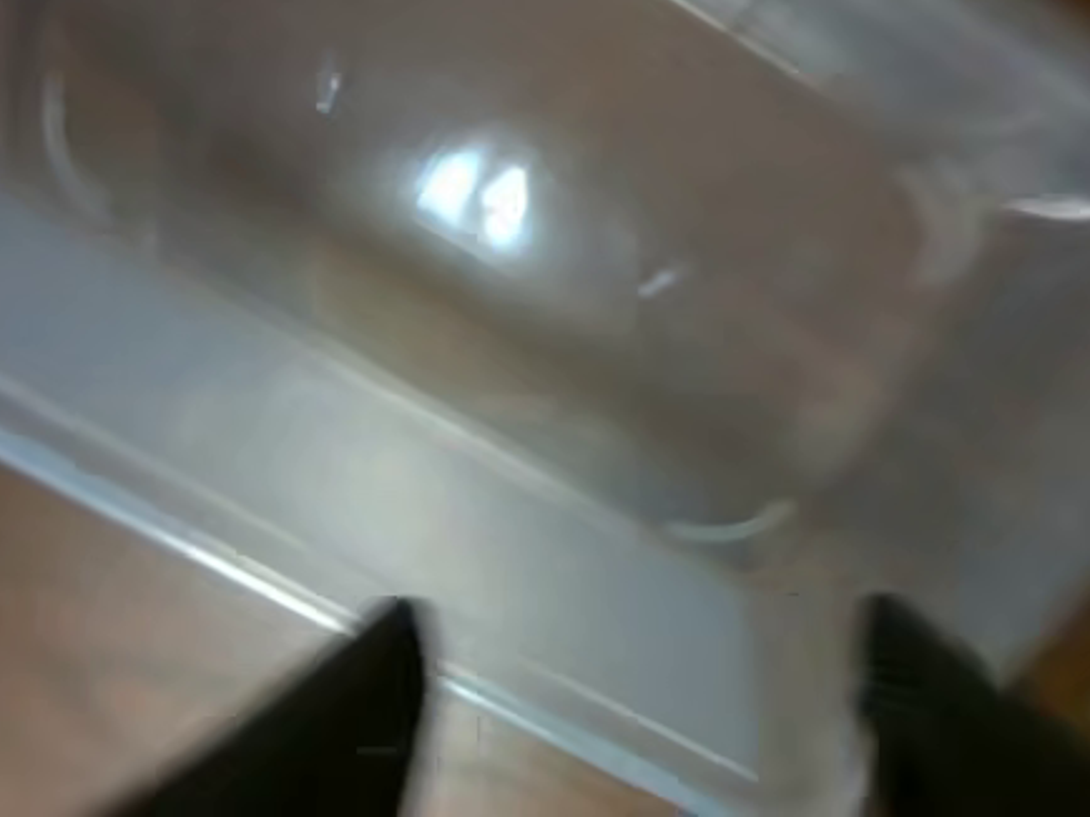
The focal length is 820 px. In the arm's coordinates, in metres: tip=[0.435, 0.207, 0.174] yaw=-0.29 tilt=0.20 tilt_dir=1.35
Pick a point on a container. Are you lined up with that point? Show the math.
Container: pixel (614, 277)
Where the gripper would land: (641, 340)
Offset right in the image ≈ -0.009 m
Offset up in the image ≈ 0.021 m
Image right, in the arm's axes = (cos(yaw), sin(yaw)) = (cos(-0.29), sin(-0.29)) = (0.958, -0.286)
Image up, in the arm's axes = (-sin(yaw), cos(yaw)) = (0.286, 0.958)
Move = offset right × image right + offset up × image up = -0.009 × (0.958, -0.286) + 0.021 × (0.286, 0.958) = (-0.003, 0.023) m
Target = tip + move = (0.435, 0.207) + (-0.003, 0.023) = (0.432, 0.230) m
Distance to move = √((-0.003)² + 0.023²) = 0.023 m
Lined up (within 0.02 m)? 0.023 ≥ 0.02, so no
